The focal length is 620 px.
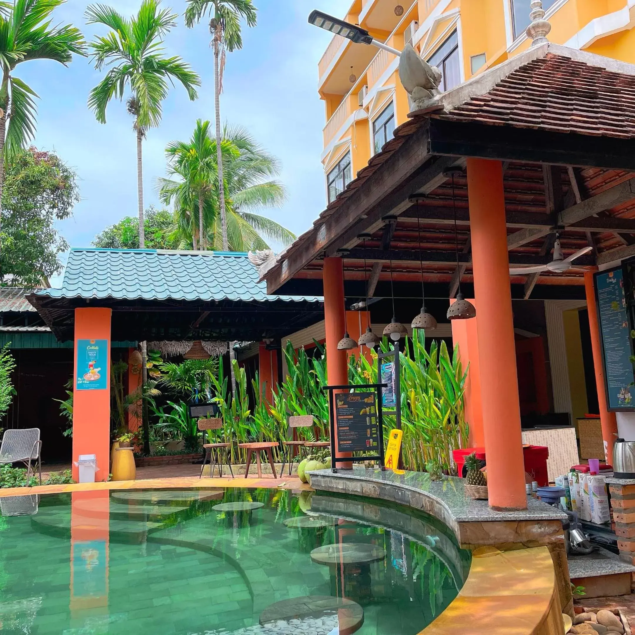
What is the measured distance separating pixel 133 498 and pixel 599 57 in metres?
6.94

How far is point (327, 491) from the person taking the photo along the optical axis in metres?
7.23

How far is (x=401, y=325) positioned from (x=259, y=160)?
2472 cm

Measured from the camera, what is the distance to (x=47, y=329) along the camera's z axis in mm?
13781

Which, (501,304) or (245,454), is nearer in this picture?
(501,304)

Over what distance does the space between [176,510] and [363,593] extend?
370 centimetres

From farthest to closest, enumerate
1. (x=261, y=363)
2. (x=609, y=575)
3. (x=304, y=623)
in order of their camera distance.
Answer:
(x=261, y=363)
(x=609, y=575)
(x=304, y=623)

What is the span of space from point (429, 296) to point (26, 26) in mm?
11896

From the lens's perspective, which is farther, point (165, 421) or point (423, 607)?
point (165, 421)

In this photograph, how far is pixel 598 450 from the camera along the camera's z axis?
9578 mm

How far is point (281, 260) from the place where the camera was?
24.7ft

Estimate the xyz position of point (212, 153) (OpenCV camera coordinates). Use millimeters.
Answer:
(-4103, -6405, 24422)

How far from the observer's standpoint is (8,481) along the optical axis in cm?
957

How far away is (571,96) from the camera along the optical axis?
4340 millimetres

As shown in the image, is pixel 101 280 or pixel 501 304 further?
pixel 101 280

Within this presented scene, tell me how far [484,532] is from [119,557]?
2.73 m

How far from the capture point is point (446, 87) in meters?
12.4

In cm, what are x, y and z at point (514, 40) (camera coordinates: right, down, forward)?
(321, -453, 1020)

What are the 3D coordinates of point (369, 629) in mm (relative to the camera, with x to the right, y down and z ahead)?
(248, 1490, 2979)

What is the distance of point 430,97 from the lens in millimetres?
3846

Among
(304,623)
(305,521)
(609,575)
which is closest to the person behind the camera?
(304,623)

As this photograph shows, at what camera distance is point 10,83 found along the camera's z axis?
1508 cm

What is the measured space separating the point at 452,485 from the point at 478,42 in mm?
8898
